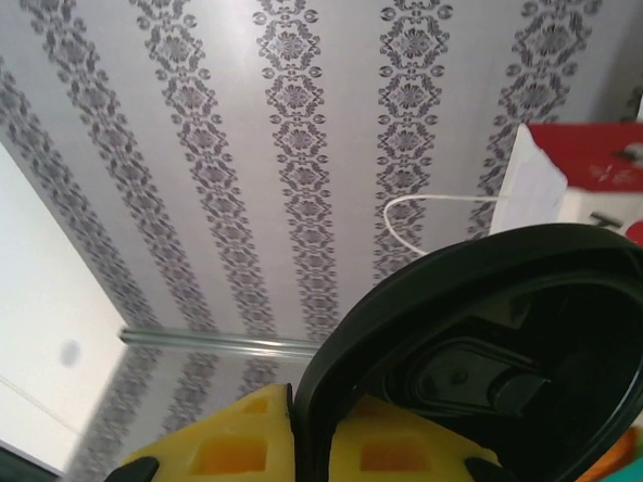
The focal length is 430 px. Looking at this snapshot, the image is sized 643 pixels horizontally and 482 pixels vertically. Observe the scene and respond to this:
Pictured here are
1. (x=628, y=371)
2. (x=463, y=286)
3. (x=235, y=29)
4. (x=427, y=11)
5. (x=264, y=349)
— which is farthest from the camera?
(x=264, y=349)

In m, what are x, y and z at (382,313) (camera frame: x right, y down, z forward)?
(0.010, 0.011, 0.067)

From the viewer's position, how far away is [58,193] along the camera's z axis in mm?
699

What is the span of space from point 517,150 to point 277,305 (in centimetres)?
60.3

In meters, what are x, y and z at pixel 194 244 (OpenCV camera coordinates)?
(-0.222, 0.007, 0.744)

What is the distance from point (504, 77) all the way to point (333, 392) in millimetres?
485

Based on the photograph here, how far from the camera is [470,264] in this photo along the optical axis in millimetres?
67

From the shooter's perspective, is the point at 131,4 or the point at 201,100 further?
the point at 201,100

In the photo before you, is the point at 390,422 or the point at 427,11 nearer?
the point at 390,422

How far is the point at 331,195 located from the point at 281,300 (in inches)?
11.31

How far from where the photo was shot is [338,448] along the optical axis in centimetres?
6.5

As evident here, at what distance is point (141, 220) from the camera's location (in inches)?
28.31

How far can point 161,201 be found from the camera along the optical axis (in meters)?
0.680

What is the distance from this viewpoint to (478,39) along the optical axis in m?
0.443

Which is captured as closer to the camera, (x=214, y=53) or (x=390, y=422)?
(x=390, y=422)

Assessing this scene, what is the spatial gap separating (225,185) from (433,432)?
60.0cm

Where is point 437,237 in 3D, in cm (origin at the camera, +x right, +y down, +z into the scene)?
(17.5, -0.6, 65.1)

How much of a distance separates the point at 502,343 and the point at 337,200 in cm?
53.9

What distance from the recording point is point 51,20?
488 millimetres

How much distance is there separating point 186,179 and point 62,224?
0.972 feet

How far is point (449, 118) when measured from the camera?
0.510 metres

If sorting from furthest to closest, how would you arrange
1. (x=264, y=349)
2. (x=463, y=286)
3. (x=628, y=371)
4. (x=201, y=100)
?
1. (x=264, y=349)
2. (x=201, y=100)
3. (x=628, y=371)
4. (x=463, y=286)

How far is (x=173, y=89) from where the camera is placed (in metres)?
0.532
